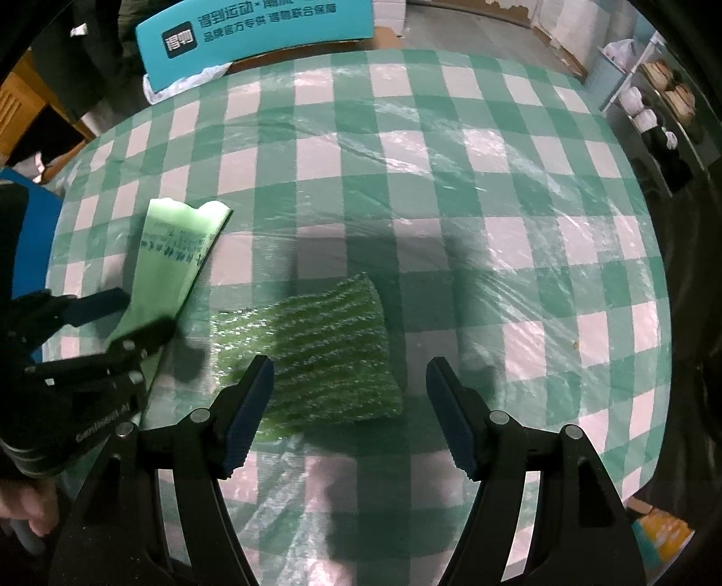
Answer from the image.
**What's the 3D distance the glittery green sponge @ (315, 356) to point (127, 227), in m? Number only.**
0.193

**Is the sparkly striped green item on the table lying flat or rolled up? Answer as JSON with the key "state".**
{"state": "lying flat"}

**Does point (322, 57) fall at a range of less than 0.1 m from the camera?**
No

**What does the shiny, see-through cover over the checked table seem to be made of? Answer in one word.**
Plastic

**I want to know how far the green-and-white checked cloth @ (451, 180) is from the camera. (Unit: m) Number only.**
0.165

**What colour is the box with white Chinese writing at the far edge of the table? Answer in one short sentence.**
The box is teal blue.

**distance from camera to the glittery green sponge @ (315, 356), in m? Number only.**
0.151

